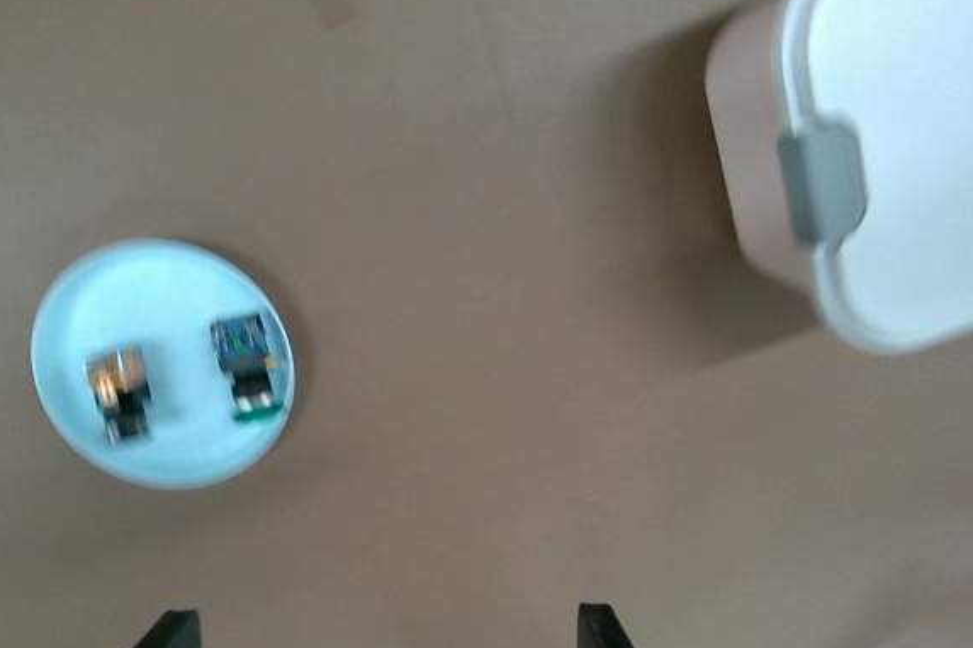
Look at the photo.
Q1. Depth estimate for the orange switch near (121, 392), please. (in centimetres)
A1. 46.3 centimeters

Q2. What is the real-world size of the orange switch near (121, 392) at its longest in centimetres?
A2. 6.4 centimeters

